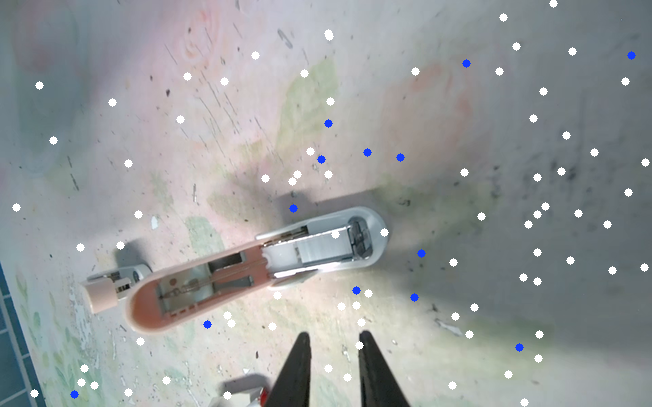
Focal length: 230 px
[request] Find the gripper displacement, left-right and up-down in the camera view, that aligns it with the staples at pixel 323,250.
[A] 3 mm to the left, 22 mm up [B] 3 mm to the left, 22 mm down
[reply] A
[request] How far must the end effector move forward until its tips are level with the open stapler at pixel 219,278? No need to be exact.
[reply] 21 mm
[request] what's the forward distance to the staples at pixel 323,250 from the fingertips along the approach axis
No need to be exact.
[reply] 30 mm
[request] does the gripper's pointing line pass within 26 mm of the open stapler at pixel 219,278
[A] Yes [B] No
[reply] B
